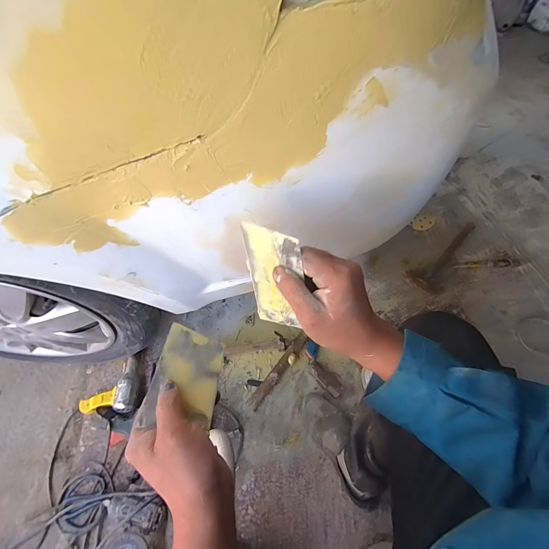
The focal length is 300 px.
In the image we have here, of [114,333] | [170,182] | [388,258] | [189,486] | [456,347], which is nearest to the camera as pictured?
[189,486]

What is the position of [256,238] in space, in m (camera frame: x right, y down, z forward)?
(-0.020, -0.041, 0.339)

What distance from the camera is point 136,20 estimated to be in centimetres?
22.7

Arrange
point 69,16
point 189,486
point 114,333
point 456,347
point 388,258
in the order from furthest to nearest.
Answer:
1. point 388,258
2. point 114,333
3. point 456,347
4. point 189,486
5. point 69,16

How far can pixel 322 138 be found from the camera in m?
0.341

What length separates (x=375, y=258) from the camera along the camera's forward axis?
1.092m

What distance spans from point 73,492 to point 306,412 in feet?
1.956

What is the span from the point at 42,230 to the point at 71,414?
685mm

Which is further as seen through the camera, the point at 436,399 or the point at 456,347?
the point at 456,347

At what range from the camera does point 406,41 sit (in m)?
0.280

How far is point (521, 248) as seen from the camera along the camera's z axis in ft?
3.766

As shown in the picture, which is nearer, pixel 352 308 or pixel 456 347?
pixel 352 308

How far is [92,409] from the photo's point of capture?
0.801 meters

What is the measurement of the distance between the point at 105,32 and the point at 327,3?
176 millimetres

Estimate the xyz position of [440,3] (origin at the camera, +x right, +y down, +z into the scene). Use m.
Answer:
(0.147, -0.240, 0.267)

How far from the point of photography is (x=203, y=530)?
0.265 metres

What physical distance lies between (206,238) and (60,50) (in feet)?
0.849

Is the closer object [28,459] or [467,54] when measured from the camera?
[467,54]

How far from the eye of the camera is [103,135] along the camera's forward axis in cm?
29.5

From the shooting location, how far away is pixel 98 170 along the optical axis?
328 mm

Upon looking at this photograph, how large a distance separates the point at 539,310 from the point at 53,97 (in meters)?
1.329

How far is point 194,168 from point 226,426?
70.6 cm

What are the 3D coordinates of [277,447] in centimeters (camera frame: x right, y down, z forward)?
(0.8, 45.0, 79.1)
